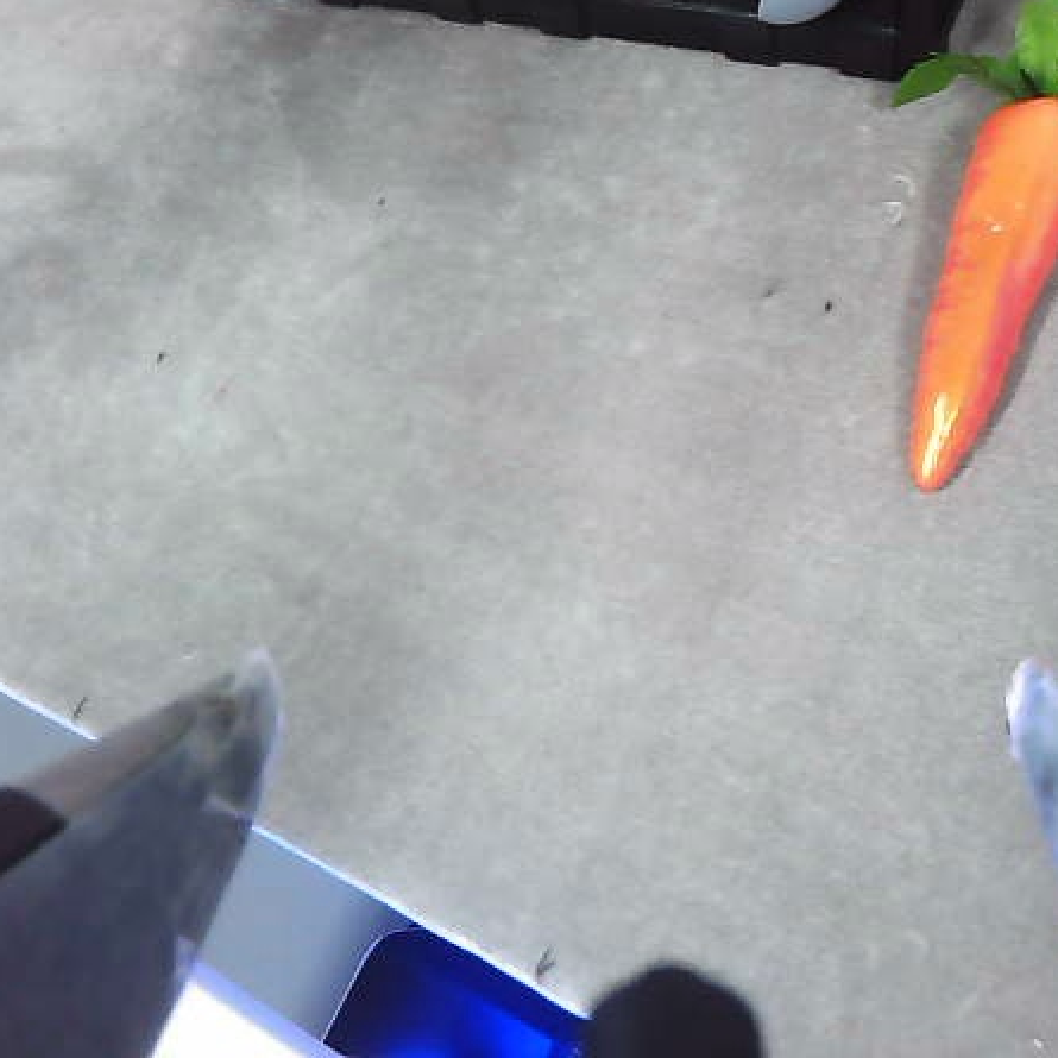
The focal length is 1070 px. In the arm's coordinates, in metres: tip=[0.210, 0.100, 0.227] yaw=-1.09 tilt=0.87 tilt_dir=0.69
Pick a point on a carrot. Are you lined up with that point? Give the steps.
Carrot: at (992, 274)
Where the gripper would land if it went straight down: (820, 897)
Gap right in the image ≈ 0.074 m
Gap up in the image ≈ 0.187 m
Image right, in the arm's axes = (cos(yaw), sin(yaw)) = (cos(-1.09), sin(-1.09)) = (0.462, -0.887)
Image up, in the arm's axes = (-sin(yaw), cos(yaw)) = (0.887, 0.462)
Move = gap right × image right + gap up × image up = 0.074 × (0.462, -0.887) + 0.187 × (0.887, 0.462) = (0.200, 0.021) m
Goal = tip + move = (0.210, 0.100) + (0.200, 0.021) = (0.410, 0.121) m
Distance to move = √(0.200² + 0.021²) = 0.201 m
Lined up (within 0.02 m)? 0.201 ≥ 0.02, so no
